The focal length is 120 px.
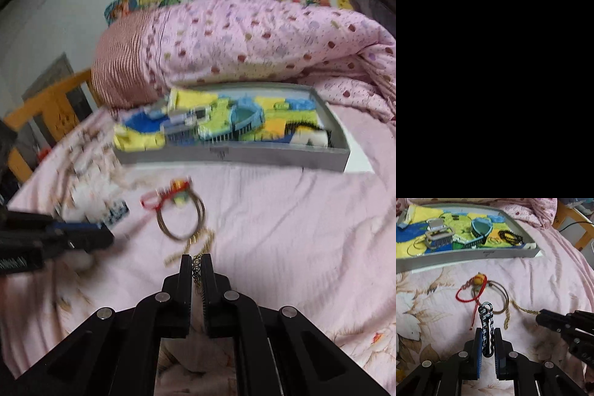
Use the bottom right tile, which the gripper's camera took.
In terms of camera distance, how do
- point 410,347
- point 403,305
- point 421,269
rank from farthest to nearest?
point 421,269 → point 403,305 → point 410,347

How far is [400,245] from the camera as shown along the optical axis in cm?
16.6

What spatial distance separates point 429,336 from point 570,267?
1.481 ft

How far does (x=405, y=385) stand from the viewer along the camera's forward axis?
3.7 cm

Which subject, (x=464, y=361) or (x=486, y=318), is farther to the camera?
(x=486, y=318)

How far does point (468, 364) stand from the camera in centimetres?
7.0

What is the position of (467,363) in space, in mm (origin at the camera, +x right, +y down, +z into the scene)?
(-19, 46, 71)

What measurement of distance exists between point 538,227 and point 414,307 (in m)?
0.561

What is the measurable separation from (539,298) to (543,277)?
0.073 metres

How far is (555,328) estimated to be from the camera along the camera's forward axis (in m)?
0.139

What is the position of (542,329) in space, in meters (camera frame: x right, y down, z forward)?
(0.087, 0.058, 0.195)

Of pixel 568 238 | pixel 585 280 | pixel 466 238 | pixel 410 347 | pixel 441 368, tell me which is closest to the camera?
pixel 441 368

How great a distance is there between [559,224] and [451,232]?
62.6 cm

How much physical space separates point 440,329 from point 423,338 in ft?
0.084

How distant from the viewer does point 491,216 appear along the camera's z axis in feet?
1.161

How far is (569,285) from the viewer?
30.2cm

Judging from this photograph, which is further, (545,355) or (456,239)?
(456,239)

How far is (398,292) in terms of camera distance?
0.136 m

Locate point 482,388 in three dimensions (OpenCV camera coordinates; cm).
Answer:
(-1.3, 11.2, 11.1)

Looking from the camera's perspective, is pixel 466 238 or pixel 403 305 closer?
pixel 403 305

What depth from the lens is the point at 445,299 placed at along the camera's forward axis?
0.159m

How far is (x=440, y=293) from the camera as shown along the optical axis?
0.162m

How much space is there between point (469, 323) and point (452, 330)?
0.026 meters
